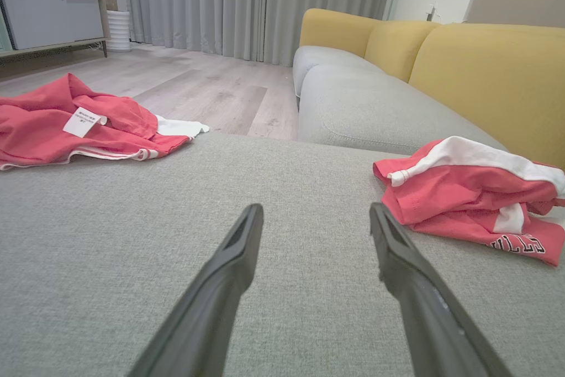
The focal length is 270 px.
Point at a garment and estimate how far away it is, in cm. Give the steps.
Location: (469, 200)
Edge pixels: (461, 238), (484, 144)
Size in pixels = √((484 − 461)² + (238 − 144)²) = 97 px
Actual size ≈ 9.7 cm
Distance from the camera = focal length × actual size / size in pixels = 270 × 9.7 / 97 = 27.0 cm
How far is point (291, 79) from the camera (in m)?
2.742
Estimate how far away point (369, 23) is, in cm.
250.1
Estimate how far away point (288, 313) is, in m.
0.181
